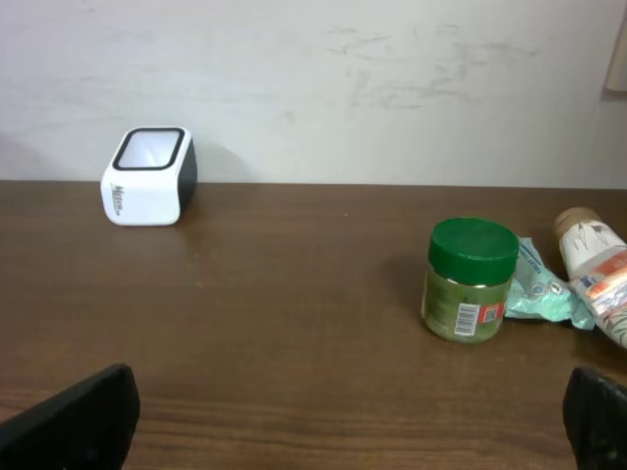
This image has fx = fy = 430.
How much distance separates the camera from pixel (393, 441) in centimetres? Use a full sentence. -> Pixel (393, 441) appears at a camera distance of 26.9 cm.
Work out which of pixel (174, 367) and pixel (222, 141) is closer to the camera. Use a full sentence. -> Between pixel (174, 367) and pixel (222, 141), the lens is nearest to pixel (174, 367).
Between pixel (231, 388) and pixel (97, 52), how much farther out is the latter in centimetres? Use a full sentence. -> How much farther pixel (97, 52) is than pixel (231, 388) from the camera: 26.5 cm.
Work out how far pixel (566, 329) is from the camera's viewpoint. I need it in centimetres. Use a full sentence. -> Relative to the camera, pixel (566, 329) sits at a depth of 34.9 cm.
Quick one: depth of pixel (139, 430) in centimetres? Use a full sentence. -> The distance from the camera to pixel (139, 430) is 28.6 cm.
